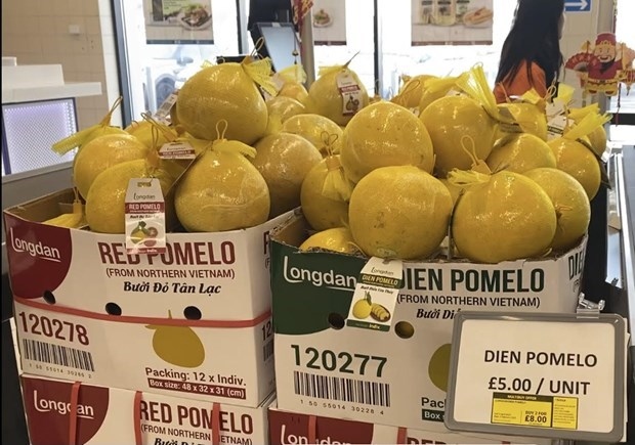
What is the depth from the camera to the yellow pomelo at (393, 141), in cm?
104.4
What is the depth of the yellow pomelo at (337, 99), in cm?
162.1
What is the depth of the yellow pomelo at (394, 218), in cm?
94.7
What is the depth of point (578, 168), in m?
1.200
